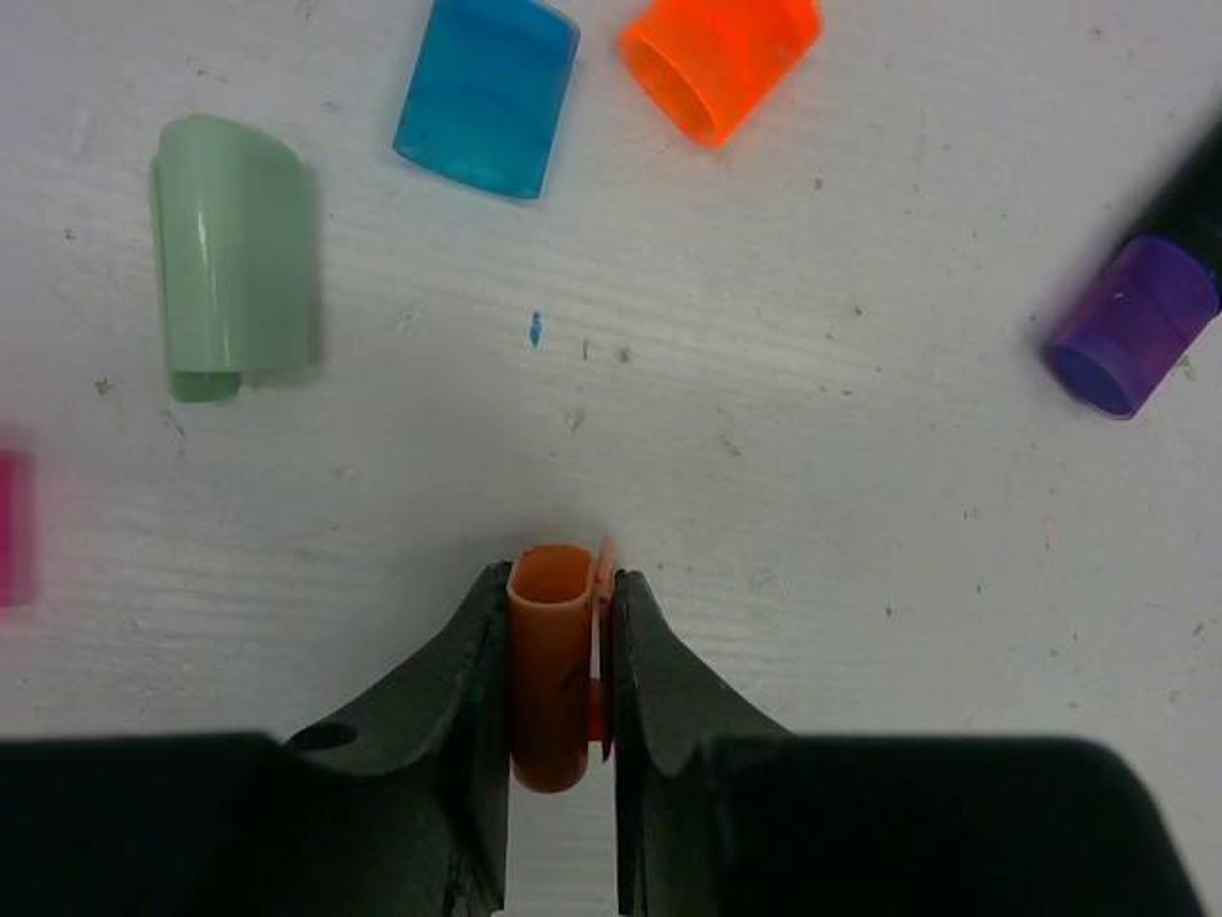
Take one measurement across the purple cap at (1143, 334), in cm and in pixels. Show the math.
Actual size ≈ 2.5 cm
Endpoints: (1088, 289), (1177, 362)
Size in pixels = √((1177 − 1088)² + (362 − 289)²) = 115 px
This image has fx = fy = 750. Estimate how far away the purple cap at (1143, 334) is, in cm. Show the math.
Depth = focal length × actual size ÷ size in pixels = 750 × 2.5 ÷ 115 = 16.3 cm
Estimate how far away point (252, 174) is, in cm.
11.7
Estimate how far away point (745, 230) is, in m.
0.15
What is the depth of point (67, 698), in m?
0.14
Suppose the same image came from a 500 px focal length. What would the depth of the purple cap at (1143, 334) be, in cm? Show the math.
Depth = focal length × actual size ÷ size in pixels = 500 × 2.5 ÷ 115 = 10.9 cm
